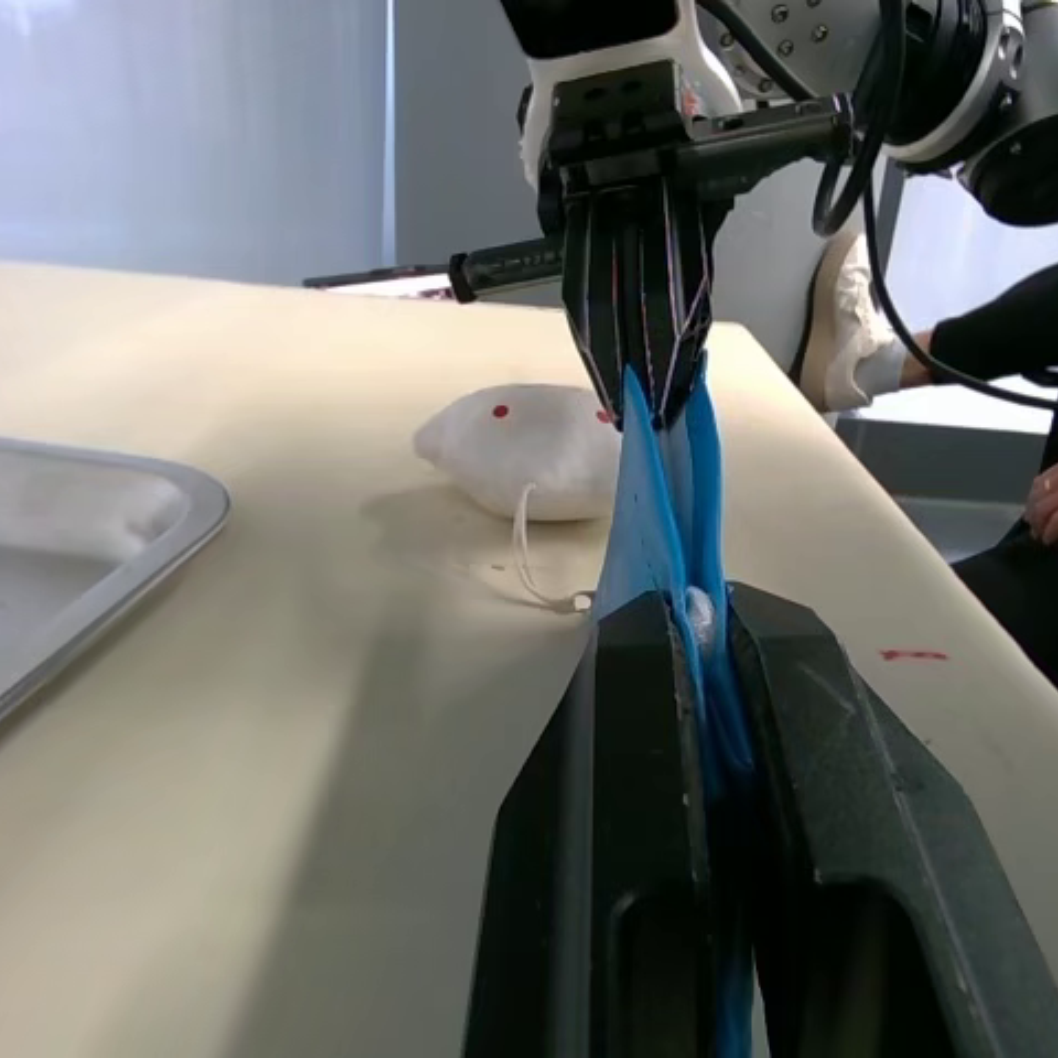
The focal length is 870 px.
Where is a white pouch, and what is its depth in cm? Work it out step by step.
Location: (525, 448)
Edges: (515, 384), (515, 514)
Size in the image = 514 - 384 = 130 px
Physical size ≈ 4.7 cm
Distance from the camera = focal length * physical size / size in the image = 870 * 4.7 / 130 = 31.5 cm
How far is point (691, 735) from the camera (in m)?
0.066
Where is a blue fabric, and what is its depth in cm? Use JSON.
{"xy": [660, 519], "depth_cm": 10.2}
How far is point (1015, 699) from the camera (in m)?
0.237
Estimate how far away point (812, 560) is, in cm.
30.6
